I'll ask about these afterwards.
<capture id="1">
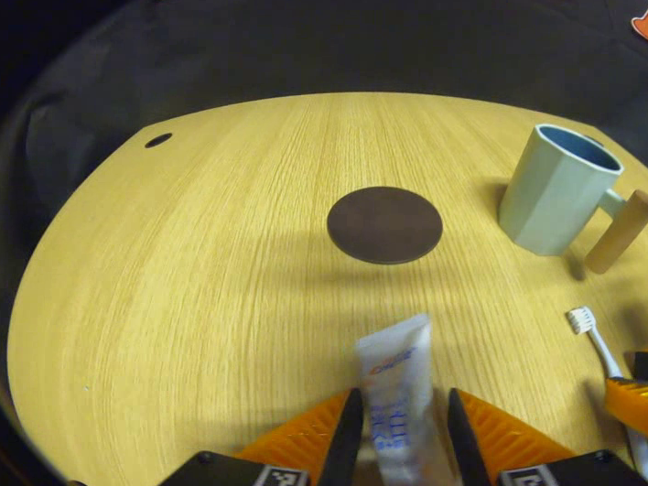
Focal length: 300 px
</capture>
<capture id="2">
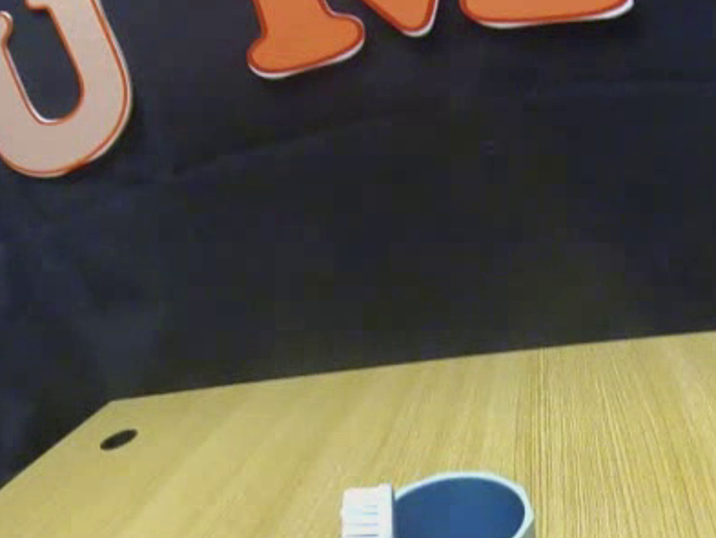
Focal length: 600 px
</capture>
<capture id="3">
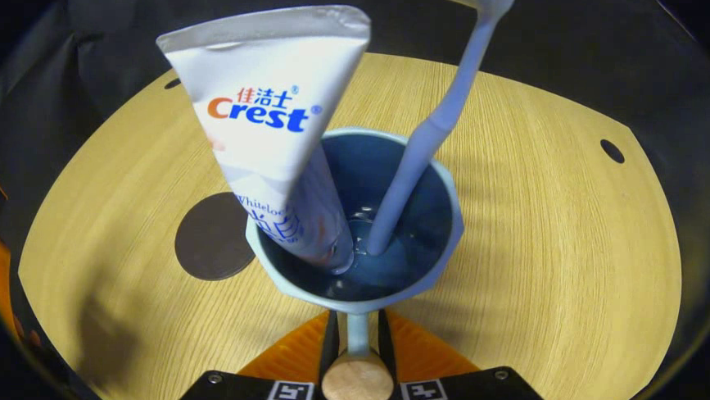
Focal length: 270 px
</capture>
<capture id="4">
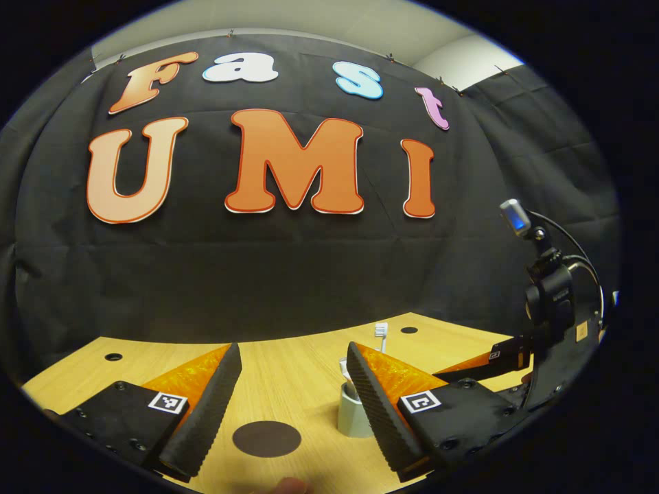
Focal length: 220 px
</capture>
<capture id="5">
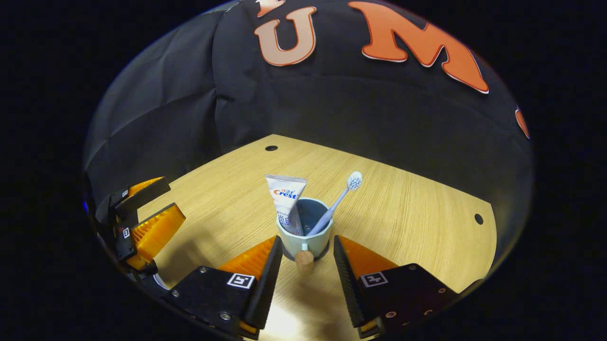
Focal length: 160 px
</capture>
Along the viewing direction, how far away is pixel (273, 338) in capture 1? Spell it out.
Eighteen centimetres
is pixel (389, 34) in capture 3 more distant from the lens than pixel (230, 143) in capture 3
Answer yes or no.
Yes
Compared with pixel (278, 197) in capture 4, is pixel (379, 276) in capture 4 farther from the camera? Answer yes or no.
Yes
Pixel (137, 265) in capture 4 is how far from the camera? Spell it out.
Thirty-nine centimetres
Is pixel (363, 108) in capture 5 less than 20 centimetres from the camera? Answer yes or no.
No
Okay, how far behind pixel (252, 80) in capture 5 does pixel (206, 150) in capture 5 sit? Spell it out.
Twenty-two centimetres
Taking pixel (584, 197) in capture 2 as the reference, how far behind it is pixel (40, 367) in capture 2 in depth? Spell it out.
Fourteen centimetres
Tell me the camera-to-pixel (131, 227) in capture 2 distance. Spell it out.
Sixty-two centimetres
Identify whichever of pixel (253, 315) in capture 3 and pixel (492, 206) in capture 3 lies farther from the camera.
Pixel (492, 206) in capture 3
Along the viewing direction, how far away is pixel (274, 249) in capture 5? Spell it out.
Eleven centimetres
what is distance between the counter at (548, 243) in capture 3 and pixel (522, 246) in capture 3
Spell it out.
Three centimetres
